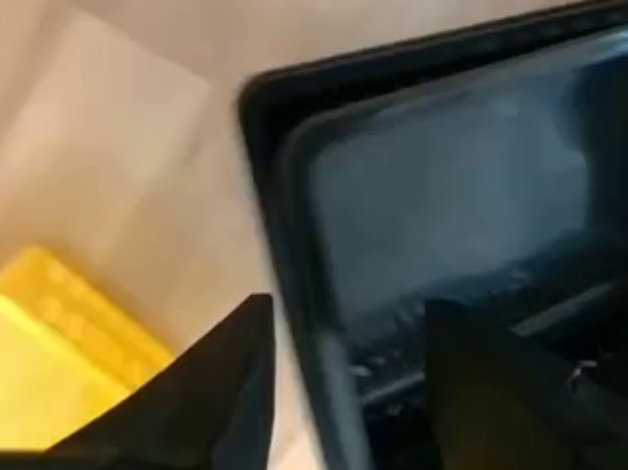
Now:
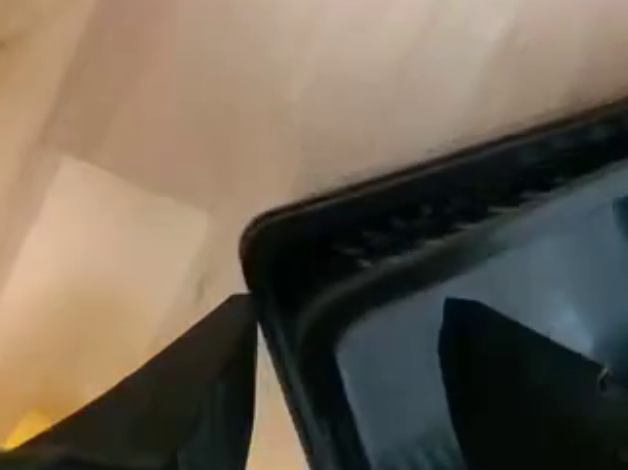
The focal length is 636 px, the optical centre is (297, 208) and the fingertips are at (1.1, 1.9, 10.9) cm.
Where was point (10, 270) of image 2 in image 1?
[21, 110]
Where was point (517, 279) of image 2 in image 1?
[477, 142]
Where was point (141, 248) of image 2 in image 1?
[141, 106]
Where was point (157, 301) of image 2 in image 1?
[151, 160]
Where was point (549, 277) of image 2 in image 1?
[502, 148]
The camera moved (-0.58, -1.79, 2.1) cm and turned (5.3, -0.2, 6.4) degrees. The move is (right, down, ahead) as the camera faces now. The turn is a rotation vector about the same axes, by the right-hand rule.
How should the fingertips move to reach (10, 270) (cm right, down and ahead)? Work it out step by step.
Same point in image 1: (21, 110)
Lens distortion: small
With the camera's turn undone = (21, 110) rotated by (-5.3, 0.2, -6.4) degrees = (20, 200)
Parallax in y = 200 - 270 = -70 px
Pixels from centre = 200 - 208 = -8 px
Depth = (focal length * move down - pixels from centre * move ahead) / parallax = (636 * (-1.79) - (-8) * 2.1) / (-70) = (-1138.44 - (-16.8)) / (-70) = -1121.64 / (-70) = 16.0 cm
Right of the camera = (x - centre x) * depth / focal length = (10 - 297) * 16.0 / 636 = -7.2 cm
Down from the camera = (y - centre y) * depth / focal length = (270 - 208) * 16.0 / 636 = 1.6 cm
From the fingertips = (right, down, depth) - fingertips = (-7.2, 1.6, 16.0) - (1.1, 1.9, 10.9) = (-8.3, -0.3, 5.1) cm
Would closing now pinch that exact spot? no
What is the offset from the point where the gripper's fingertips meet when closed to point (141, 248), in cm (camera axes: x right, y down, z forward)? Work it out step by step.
Same point in image 1: (141, 106)
Lens distortion: small
With the camera's turn undone = (141, 106) rotated by (-5.3, 0.2, -6.4) degrees = (138, 183)
Parallax in y = 183 - 248 = -65 px
Pixels from centre = 183 - 208 = -25 px
Depth = (focal length * move down - pixels from centre * move ahead) / parallax = (636 * (-1.79) - (-25) * 2.1) / (-65) = (-1138.44 - (-52.5)) / (-65) = -1085.94 / (-65) = 16.7 cm
Right of the camera = (x - centre x) * depth / focal length = (141 - 297) * 16.7 / 636 = -4.1 cm
Down from the camera = (y - centre y) * depth / focal length = (248 - 208) * 16.7 / 636 = 1.1 cm
From the fingertips = (right, down, depth) - fingertips = (-4.1, 1.1, 16.7) - (1.1, 1.9, 10.9) = (-5.2, -0.8, 5.8) cm
Would closing now pinch that exact spot? no
